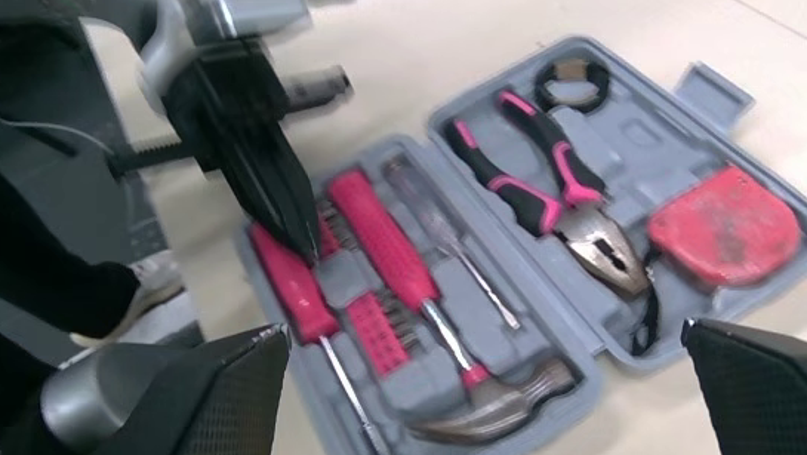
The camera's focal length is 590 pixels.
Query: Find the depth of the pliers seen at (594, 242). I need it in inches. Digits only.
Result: 11
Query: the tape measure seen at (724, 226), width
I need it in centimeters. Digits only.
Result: 6
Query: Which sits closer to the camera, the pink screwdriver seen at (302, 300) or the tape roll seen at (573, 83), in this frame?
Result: pink screwdriver
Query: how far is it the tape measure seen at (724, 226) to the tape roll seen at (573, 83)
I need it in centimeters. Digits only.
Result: 13
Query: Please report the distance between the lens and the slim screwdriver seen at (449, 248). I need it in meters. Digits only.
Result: 0.30
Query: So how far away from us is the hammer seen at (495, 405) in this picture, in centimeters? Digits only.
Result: 25
